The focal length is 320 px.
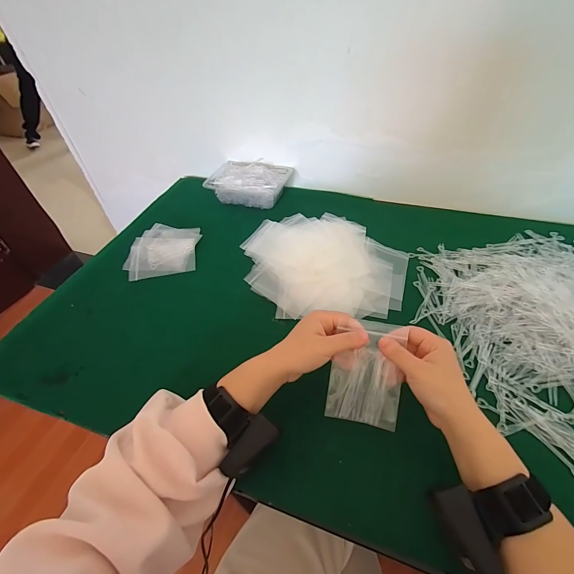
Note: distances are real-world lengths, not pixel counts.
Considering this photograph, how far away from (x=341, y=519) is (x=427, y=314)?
1.029 feet

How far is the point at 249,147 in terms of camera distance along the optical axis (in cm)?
75.2

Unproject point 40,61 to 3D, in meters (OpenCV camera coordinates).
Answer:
(-0.567, -0.517, 0.728)

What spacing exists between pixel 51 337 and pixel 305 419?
40.5 cm

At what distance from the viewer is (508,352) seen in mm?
427

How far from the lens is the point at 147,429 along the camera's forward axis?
0.323 metres

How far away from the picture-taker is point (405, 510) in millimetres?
417

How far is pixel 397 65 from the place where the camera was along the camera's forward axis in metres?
0.578

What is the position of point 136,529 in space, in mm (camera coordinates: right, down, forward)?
(-129, 207, 272)

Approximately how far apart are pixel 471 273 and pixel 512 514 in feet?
1.136

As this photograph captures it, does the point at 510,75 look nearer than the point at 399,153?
Yes

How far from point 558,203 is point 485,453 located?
0.548 meters

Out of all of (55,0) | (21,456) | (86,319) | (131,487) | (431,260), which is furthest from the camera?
(21,456)

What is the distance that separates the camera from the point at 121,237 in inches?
25.55

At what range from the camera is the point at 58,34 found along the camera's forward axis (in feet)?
2.239

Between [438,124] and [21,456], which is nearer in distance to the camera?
[438,124]

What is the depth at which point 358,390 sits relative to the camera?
37.6 cm

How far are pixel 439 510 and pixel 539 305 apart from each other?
0.327 meters

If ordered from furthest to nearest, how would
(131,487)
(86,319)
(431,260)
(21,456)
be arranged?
(21,456) > (431,260) > (86,319) > (131,487)

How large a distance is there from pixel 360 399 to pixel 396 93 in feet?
1.834

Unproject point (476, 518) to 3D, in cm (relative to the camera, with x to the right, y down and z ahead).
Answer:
(16.3, 19.9, 27.3)

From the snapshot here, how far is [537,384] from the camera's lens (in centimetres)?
39.4
